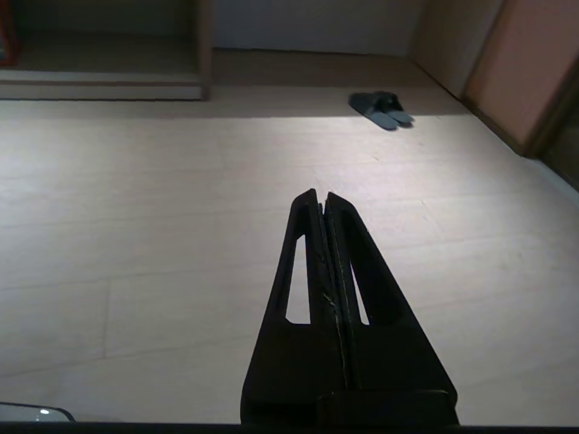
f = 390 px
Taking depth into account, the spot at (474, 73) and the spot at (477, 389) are 146.1 centimeters apart.
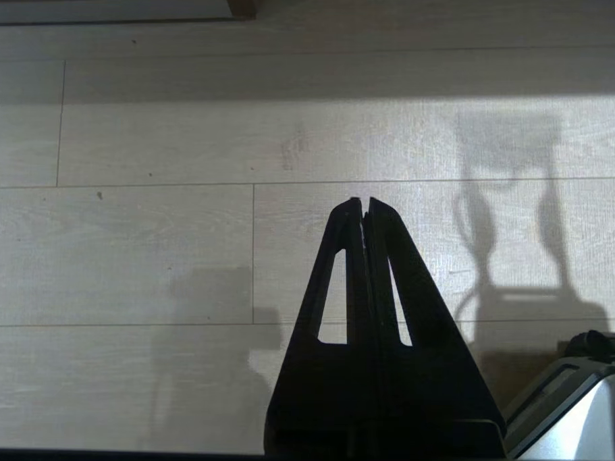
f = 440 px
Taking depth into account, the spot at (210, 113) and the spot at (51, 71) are 25.0 centimeters apart.
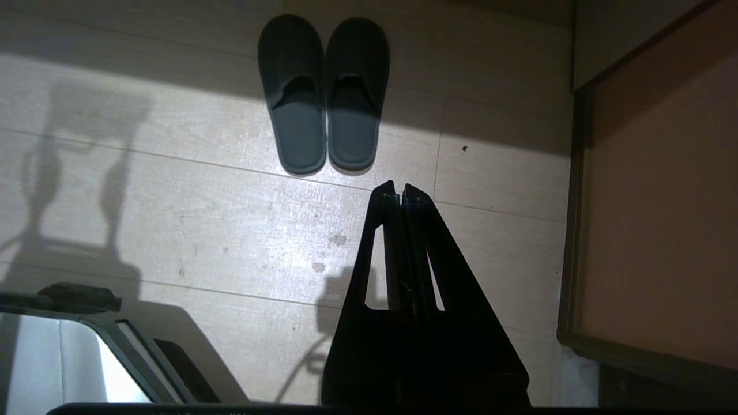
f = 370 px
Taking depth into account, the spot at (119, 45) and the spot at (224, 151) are 25.0 centimeters apart.
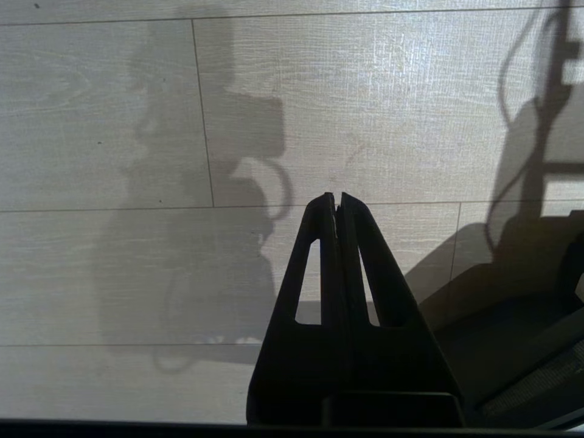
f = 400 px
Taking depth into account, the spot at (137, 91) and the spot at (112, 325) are 30.9 centimeters apart.
